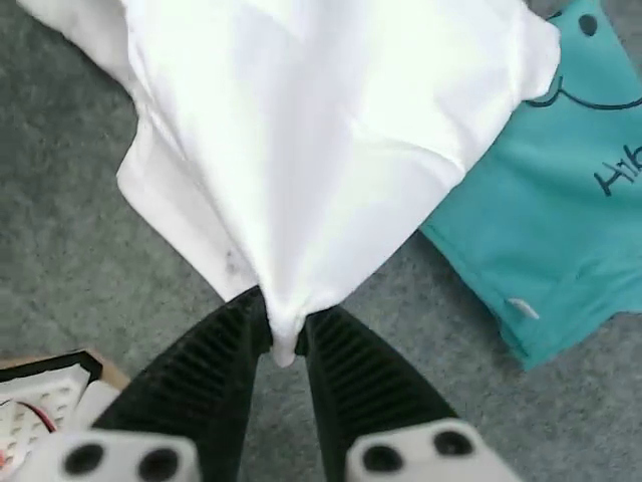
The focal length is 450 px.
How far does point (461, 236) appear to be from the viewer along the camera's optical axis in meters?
0.245

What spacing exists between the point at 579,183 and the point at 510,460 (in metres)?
0.197

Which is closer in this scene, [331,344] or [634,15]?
[331,344]

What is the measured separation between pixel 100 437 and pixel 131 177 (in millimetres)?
171

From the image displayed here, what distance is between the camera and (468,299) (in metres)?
0.281

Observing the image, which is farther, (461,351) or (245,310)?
(461,351)

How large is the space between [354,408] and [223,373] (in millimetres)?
29

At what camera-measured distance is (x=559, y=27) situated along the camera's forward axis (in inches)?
9.05

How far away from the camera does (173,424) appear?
0.082 meters

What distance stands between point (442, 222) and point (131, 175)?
0.527ft

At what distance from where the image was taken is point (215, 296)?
0.250m

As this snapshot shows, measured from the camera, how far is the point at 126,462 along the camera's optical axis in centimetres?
7.1

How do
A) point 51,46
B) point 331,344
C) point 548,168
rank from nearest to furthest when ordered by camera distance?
point 331,344 < point 51,46 < point 548,168

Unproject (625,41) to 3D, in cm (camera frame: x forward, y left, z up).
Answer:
(25.8, -17.6, 11.0)

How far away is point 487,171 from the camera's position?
23.9cm

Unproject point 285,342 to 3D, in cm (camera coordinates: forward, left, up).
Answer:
(12.6, 0.8, -3.0)

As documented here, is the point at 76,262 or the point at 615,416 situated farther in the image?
the point at 615,416

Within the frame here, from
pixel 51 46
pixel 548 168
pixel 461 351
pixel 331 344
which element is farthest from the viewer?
pixel 461 351

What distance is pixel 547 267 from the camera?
0.847ft

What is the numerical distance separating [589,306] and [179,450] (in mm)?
261

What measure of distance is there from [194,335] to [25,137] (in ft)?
0.549

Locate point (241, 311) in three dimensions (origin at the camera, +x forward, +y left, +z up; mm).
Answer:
(118, 19, -20)

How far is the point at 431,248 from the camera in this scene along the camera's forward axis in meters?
0.269
